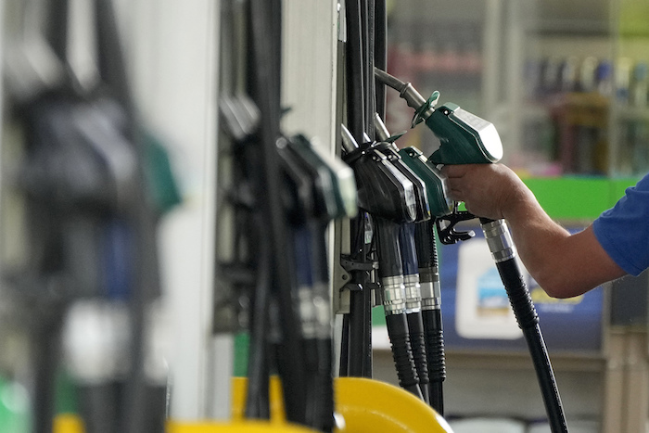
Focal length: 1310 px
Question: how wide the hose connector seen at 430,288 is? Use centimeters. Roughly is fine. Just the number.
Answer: 4

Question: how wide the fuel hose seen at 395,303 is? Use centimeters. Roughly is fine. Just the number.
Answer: 4

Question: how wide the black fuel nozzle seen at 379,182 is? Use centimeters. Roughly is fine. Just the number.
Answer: 8

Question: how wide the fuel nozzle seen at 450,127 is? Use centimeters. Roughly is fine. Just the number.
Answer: 12

